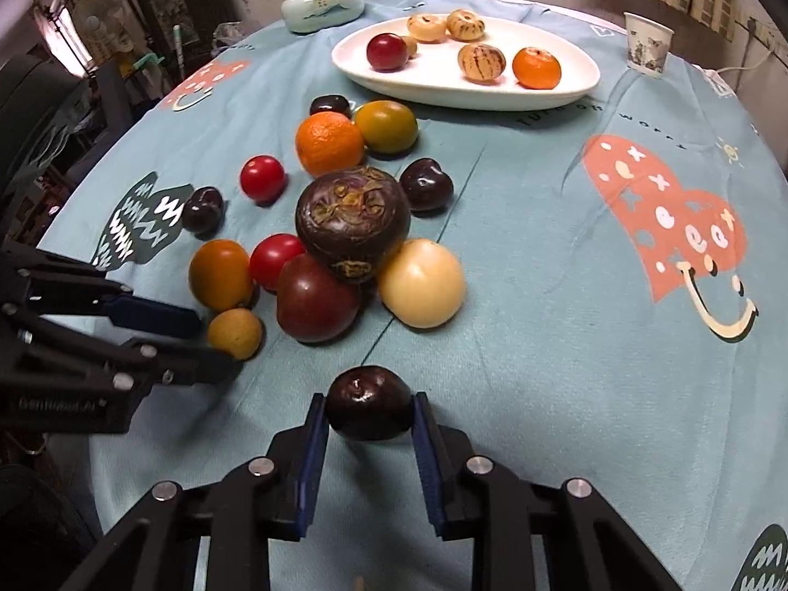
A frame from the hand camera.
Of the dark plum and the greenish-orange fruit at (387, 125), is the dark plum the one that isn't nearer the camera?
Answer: no
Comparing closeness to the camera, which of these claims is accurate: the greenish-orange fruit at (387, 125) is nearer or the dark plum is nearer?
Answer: the dark plum is nearer
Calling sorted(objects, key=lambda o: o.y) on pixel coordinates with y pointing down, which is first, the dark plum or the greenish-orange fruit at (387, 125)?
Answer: the greenish-orange fruit
